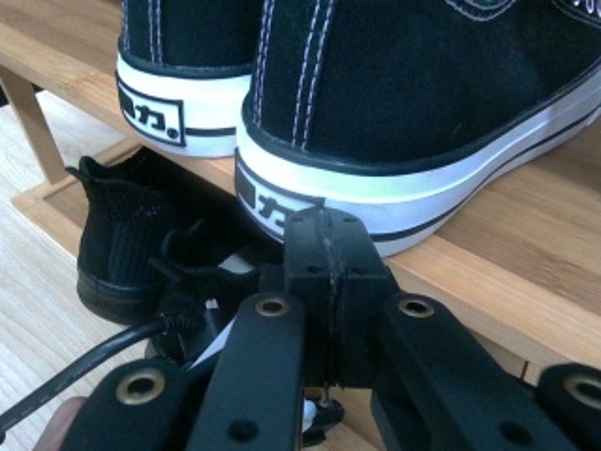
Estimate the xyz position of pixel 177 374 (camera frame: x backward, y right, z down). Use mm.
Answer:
(-59, -18, 22)

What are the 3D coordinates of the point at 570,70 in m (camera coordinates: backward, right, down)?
(-0.145, 0.093, -0.053)

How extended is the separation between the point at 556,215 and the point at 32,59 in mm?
245

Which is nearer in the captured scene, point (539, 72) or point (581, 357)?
point (581, 357)

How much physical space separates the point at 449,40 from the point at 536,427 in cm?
9.9

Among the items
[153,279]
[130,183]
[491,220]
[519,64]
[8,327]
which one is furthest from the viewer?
[8,327]

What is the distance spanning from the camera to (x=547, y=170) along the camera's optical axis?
0.578 feet

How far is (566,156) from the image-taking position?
0.18m

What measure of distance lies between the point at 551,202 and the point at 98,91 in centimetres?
19.6

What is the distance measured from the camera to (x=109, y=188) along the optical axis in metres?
0.23

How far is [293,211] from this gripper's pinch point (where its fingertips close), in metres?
0.01

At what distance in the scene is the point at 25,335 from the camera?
292 millimetres

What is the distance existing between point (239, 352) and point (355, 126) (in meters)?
0.08

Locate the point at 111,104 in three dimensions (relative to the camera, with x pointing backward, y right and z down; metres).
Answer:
(-0.173, -0.082, -0.053)

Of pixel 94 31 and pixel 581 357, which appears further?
pixel 94 31

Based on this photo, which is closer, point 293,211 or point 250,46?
point 293,211

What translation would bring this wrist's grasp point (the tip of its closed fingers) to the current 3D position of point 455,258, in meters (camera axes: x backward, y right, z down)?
(-0.017, 0.045, 0.004)

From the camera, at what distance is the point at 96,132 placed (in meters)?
0.47

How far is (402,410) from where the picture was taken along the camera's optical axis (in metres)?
0.07

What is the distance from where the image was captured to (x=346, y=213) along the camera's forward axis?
0.10 meters

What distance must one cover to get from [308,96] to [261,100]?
0.02 metres

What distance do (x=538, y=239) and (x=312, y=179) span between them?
3.67 inches

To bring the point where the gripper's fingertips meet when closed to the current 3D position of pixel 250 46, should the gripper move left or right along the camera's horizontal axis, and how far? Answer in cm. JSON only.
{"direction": "left", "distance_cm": 1.9}

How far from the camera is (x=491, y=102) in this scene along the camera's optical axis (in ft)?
0.42

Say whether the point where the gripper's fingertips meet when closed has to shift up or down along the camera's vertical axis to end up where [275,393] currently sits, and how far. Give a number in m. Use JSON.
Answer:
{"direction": "down", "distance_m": 0.016}

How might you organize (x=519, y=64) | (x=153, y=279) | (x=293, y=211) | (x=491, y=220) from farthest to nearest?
(x=153, y=279) > (x=491, y=220) > (x=519, y=64) > (x=293, y=211)

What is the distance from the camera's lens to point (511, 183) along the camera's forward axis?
0.17m
